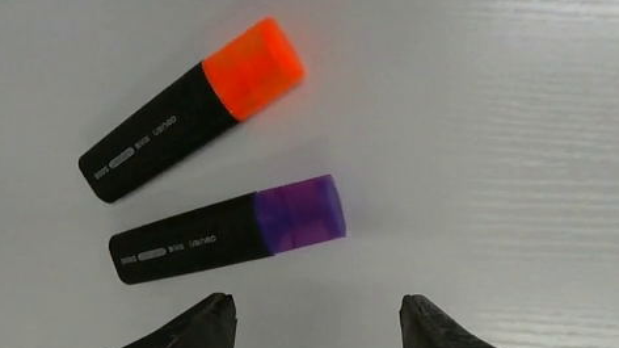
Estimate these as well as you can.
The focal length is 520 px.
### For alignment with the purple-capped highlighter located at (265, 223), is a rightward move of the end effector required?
No.

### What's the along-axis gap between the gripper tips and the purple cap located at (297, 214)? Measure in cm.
The approach depth from the fingertips to the purple cap located at (297, 214) is about 5.5 cm.

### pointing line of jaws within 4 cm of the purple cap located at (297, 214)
Yes.

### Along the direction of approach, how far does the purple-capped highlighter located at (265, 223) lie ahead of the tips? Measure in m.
Depth-wise, along the approach, the purple-capped highlighter located at (265, 223) lies in front of the fingers by 0.053 m.

